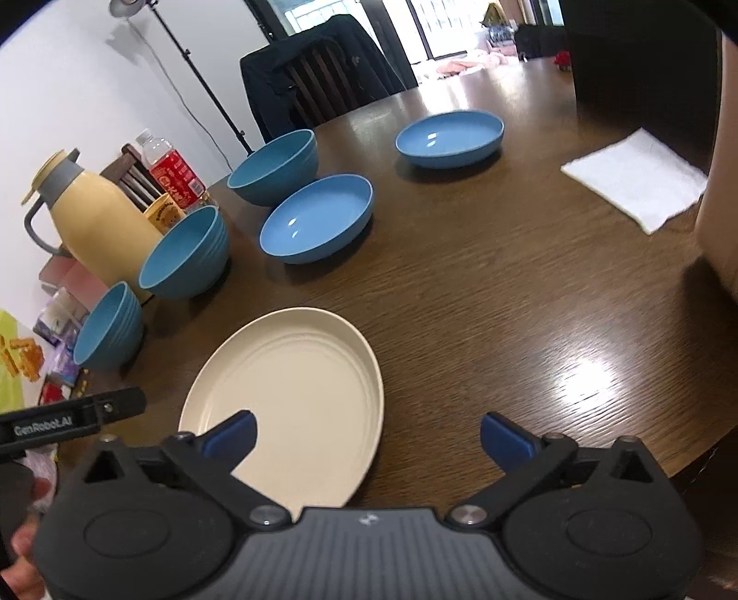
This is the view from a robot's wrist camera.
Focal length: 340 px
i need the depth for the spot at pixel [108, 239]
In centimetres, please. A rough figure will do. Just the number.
41
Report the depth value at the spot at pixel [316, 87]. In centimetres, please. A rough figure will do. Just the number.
103
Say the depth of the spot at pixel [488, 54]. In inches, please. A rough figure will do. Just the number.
97
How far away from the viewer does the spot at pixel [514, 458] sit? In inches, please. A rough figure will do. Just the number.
4
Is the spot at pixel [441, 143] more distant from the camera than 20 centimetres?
yes
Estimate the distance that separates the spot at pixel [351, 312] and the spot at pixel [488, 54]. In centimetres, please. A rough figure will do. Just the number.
371
